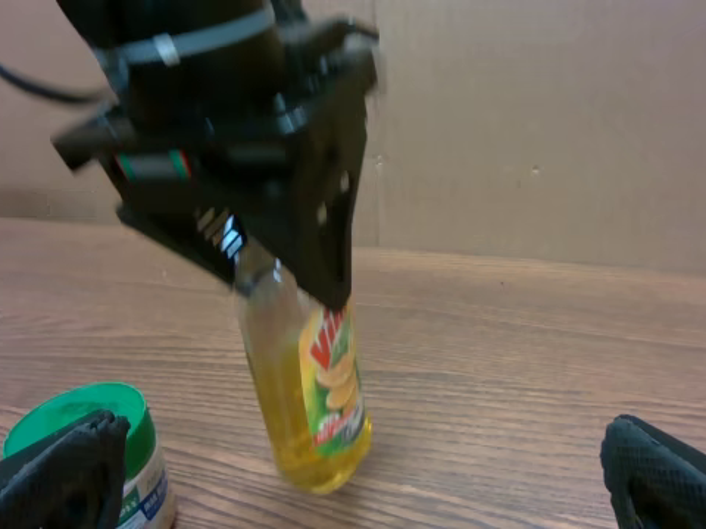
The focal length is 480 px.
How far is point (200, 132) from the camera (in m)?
0.14
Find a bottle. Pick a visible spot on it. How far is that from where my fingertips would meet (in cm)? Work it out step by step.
Where the fingertips would meet: at (374, 437), depth ≈ 9.5 cm
Bottle: at (299, 338), depth ≈ 20.8 cm
Ahead = object depth - fingertip depth = 20.8 - 9.5 = 11.3 cm
Right of the fingertips ≈ -3.3 cm
Down from the fingertips ≈ -0.2 cm
Distance = √(ahead² + right² + down²) = √(11.3² + (-3.3)² + (-0.2)²) = 11.8 cm
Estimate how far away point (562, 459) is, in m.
0.32
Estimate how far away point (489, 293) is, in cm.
53.5
